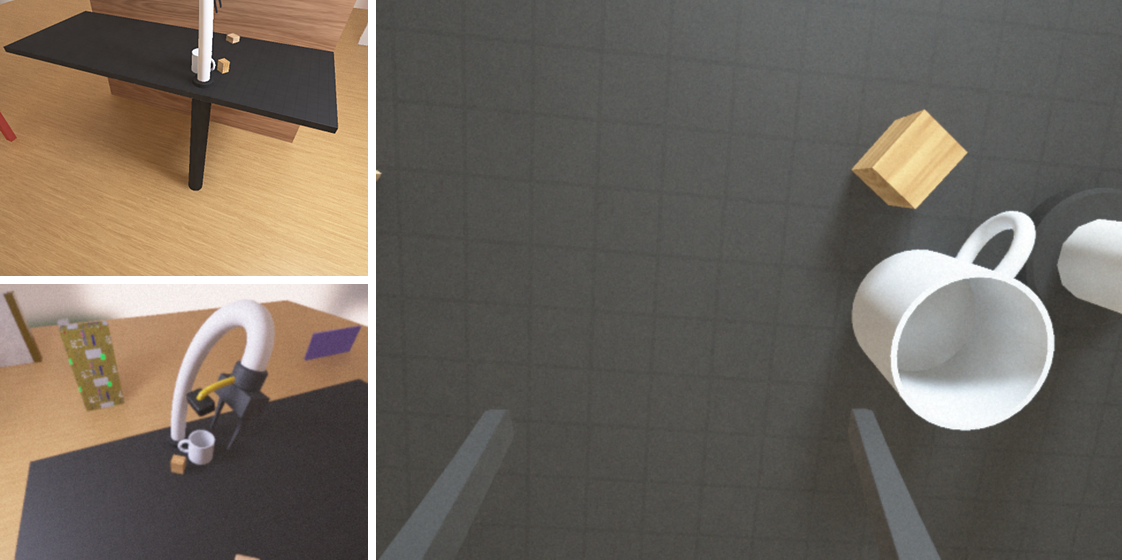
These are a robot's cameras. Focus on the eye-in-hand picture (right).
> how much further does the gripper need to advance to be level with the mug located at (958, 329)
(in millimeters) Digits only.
192
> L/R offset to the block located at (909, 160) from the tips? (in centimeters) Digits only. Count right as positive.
+10.8
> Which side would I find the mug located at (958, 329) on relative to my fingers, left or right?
right
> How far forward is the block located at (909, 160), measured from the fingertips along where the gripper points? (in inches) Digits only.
7.2
